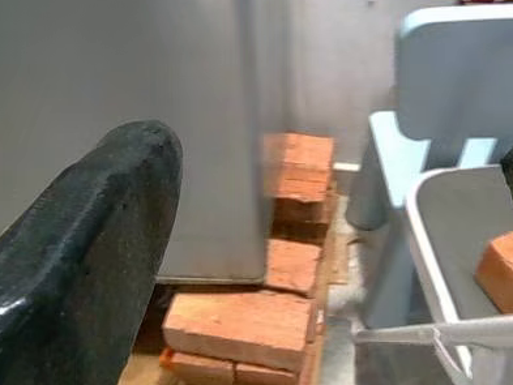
Give your best guess for how wide the orange brick at pixel (255, 328) is. Roughly is fine. Answer: about 90 mm
Tell me how far into the scene the orange brick at pixel (255, 328) sits, measured from the camera. Roughly is fine. Answer: about 742 mm
The orange brick at pixel (255, 328): how long? Roughly is fine. Answer: about 203 mm
